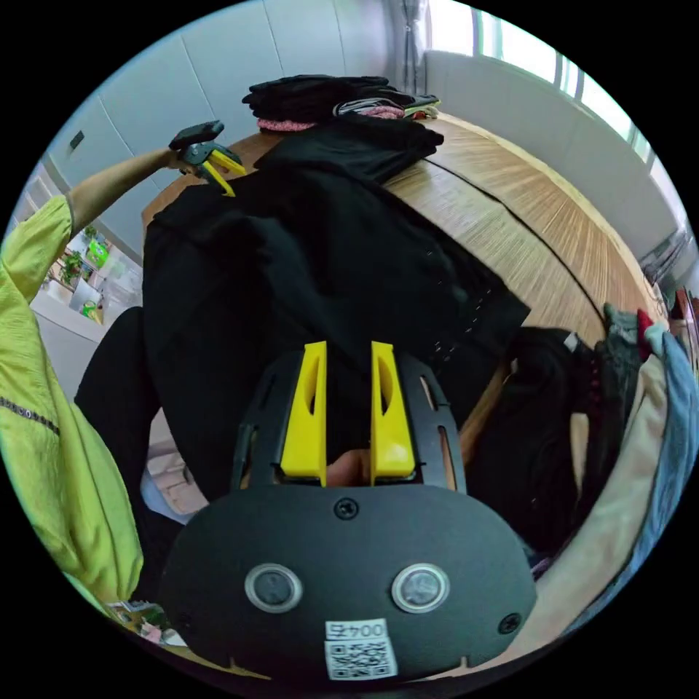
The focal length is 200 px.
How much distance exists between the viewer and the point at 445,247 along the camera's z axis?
0.801ft

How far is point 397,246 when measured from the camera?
246 millimetres

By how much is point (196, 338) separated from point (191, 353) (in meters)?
0.02

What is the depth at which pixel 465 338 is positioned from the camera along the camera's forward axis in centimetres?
22.0

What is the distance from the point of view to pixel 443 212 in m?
0.29

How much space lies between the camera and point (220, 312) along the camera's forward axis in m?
0.25

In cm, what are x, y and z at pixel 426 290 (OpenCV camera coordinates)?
(9.3, -8.3, 23.5)

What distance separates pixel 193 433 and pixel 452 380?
1.086 ft

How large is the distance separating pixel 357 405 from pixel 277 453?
0.460ft

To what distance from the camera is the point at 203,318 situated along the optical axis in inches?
10.10

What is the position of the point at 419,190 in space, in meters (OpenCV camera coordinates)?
(0.134, -0.328, 0.310)

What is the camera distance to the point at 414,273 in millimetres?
240

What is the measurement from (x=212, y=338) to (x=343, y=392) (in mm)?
201

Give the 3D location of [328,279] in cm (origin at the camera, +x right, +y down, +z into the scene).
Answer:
(-2.8, -9.5, 23.8)

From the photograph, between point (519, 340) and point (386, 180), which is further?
point (386, 180)

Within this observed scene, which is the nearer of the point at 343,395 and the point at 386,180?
the point at 343,395

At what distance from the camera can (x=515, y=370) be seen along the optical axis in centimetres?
19.6

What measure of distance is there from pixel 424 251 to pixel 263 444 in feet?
0.92

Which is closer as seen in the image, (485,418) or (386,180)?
(485,418)

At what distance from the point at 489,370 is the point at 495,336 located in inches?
1.79

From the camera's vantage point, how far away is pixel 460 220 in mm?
284
